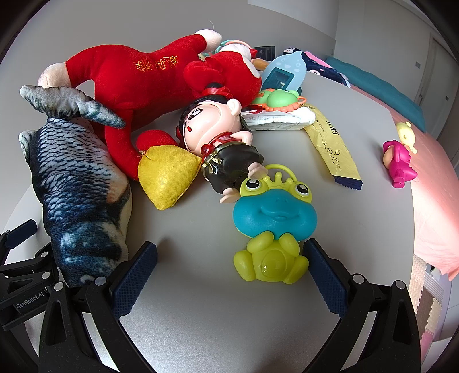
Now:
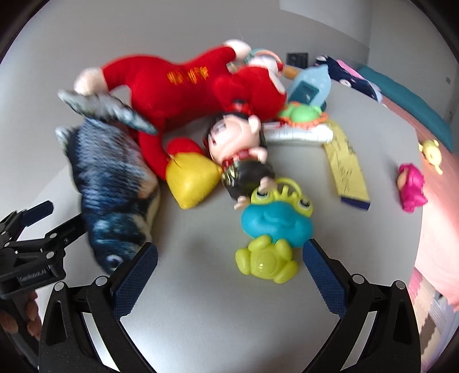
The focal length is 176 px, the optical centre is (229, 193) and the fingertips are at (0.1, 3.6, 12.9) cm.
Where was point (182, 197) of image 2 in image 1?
[158, 196]
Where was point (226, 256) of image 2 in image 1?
[220, 262]
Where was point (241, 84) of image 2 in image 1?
[215, 68]
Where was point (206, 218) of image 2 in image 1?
[189, 218]
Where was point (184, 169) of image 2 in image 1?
[157, 162]
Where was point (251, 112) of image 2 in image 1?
[228, 95]
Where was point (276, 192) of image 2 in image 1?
[269, 179]
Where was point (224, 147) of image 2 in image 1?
[203, 134]
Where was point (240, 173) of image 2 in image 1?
[224, 159]
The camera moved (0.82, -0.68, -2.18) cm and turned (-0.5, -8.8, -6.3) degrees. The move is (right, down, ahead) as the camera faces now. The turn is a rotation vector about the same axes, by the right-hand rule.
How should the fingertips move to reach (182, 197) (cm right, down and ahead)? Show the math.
Same point in image 1: (158, 196)
Lens distortion: small
With the camera's turn undone = (158, 196) rotated by (0.5, 8.8, 6.3) degrees = (188, 188)
Disparity in y = 188 - 197 = -9 px, too small to triangulate
Depth: about 13.7 cm
Right of the camera = (x - centre x) * depth / focal length = (182 - 229) * 13.7 / 176 = -3.7 cm
Down from the camera = (y - centre y) * depth / focal length = (197 - 193) * 13.7 / 176 = 0.3 cm
From the fingertips = (right, down, depth) - fingertips = (-3.7, 0.3, 13.7) - (0.1, 3.6, 12.9) = (-3.8, -3.3, 0.8) cm
Between the fingers? no
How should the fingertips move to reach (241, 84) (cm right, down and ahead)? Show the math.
Same point in image 1: (215, 68)
Lens distortion: too large to triangulate
Depth: about 15.6 cm
Right of the camera: about 1.3 cm
Down from the camera: about -11.2 cm
From the fingertips = (right, down, depth) - fingertips = (1.3, -11.2, 15.6) - (0.1, 3.6, 12.9) = (1.2, -14.8, 2.7) cm
Between the fingers? no
